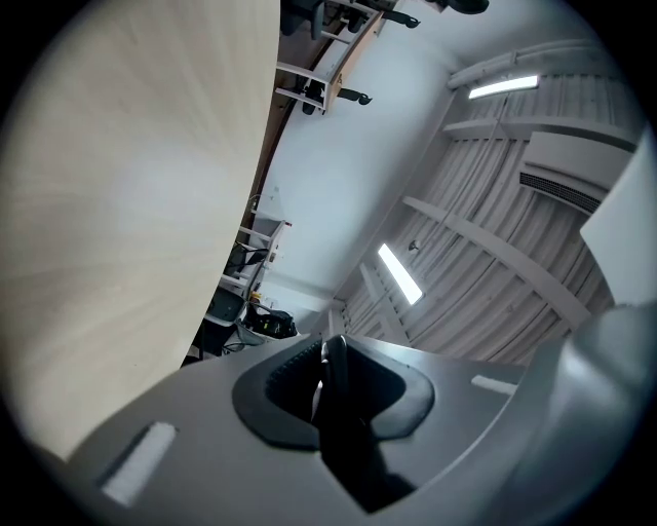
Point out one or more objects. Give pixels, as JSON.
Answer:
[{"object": "ceiling", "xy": [494, 257]}]

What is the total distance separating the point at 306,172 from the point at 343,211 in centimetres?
103.3

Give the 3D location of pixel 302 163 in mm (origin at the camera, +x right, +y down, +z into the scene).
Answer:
(-471, -1744, 2520)

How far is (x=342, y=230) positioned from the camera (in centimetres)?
324.0

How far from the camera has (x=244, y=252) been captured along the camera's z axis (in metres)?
1.992

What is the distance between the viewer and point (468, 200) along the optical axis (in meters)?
1.697

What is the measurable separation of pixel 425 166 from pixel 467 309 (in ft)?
8.598

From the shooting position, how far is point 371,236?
10.852ft

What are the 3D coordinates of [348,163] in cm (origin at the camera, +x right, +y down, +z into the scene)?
(36.5, -175.2, 253.9)

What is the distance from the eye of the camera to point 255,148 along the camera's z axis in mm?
424

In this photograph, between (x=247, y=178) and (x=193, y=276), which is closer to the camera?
(x=193, y=276)

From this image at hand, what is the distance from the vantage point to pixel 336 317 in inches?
154.67

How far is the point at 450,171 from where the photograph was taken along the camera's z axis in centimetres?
209.4

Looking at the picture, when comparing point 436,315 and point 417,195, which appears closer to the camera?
point 436,315

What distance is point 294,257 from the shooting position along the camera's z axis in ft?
11.719

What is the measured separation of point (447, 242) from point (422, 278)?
2.176ft

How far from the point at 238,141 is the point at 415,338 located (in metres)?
2.635

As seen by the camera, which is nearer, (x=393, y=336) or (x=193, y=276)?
(x=193, y=276)
